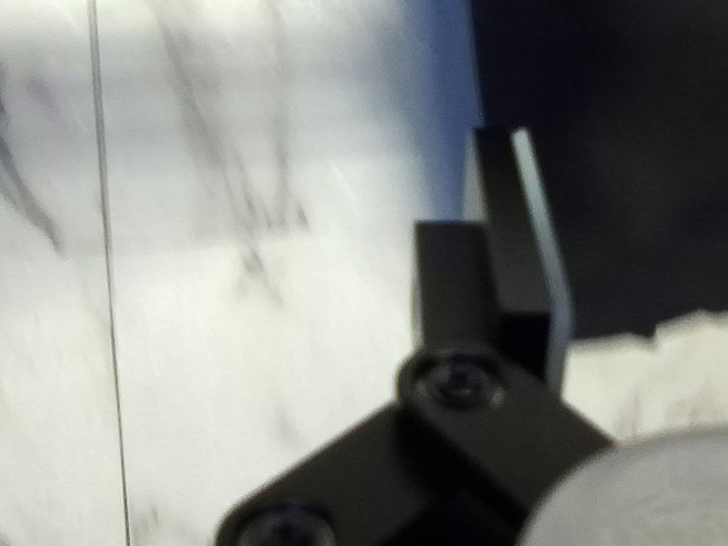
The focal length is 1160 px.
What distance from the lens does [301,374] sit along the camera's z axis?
383mm

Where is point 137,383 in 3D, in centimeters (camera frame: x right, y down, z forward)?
(-7.1, 3.4, 36.8)

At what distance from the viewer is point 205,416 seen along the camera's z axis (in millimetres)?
389

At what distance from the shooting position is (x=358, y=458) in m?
0.107

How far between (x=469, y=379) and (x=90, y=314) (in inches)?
9.84

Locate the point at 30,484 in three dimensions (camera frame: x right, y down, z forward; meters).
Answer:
(-0.111, 0.070, 0.394)

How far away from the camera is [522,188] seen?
5.10 inches

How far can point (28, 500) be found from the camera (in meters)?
0.399

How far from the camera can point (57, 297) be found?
0.334m

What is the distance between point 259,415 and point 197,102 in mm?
134

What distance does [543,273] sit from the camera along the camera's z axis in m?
0.117

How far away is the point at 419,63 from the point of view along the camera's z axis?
0.300 m

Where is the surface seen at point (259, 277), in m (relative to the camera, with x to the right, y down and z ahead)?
(-0.031, 0.001, 0.346)

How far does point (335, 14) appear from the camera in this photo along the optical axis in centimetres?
28.3
